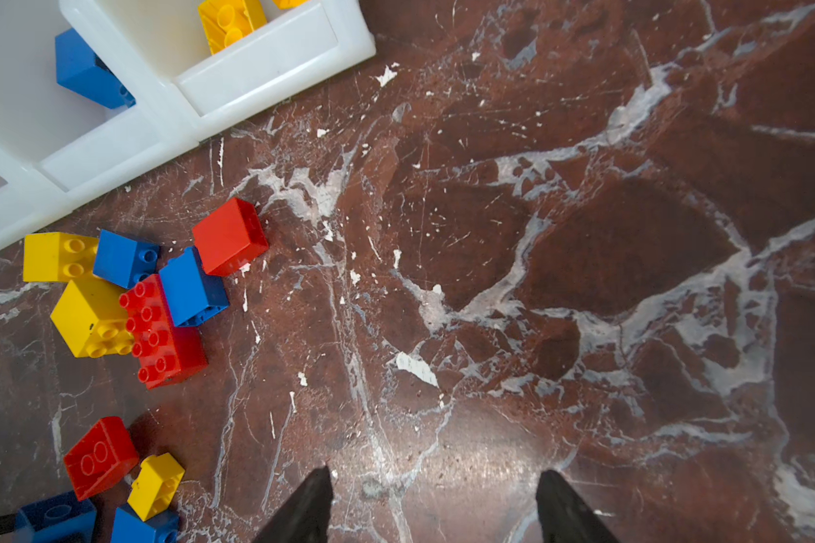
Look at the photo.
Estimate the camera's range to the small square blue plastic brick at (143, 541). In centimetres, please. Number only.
21.5
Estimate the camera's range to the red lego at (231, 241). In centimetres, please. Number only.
20.2
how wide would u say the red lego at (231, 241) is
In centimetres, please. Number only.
4.3
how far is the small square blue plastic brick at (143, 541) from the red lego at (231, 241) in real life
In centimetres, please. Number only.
19.3
